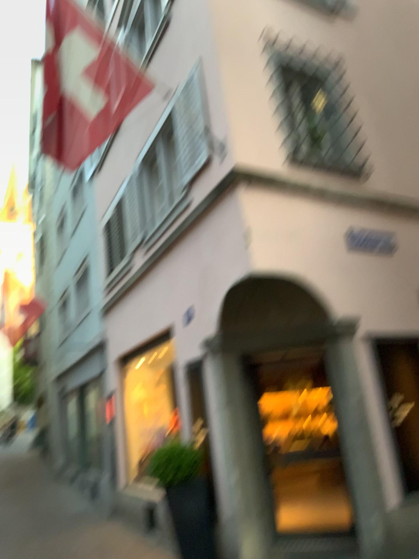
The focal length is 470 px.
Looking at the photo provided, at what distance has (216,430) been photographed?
181 inches

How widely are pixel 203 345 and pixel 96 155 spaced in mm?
2172

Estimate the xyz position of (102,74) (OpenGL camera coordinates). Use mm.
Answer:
(-1012, 1903, -4477)

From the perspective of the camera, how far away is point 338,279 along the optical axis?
474 centimetres

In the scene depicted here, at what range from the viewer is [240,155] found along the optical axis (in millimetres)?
4672

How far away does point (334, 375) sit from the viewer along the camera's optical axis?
4723mm

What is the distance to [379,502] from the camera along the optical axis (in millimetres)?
4234

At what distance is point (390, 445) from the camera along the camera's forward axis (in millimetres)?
4477

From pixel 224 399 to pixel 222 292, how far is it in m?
1.07

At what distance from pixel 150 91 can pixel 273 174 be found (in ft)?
4.86

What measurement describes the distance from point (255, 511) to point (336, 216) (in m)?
3.06

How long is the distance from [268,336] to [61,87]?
3.09 metres

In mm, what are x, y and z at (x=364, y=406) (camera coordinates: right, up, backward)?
(1465, -1245, -4402)

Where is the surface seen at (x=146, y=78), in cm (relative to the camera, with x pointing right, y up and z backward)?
(-64, 200, -481)

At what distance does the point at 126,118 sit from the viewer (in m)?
4.37

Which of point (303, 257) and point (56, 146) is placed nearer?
point (56, 146)

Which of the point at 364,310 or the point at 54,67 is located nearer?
the point at 54,67

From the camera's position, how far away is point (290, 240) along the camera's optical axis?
4590 millimetres

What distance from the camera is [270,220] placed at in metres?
4.55

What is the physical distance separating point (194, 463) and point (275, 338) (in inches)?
59.0
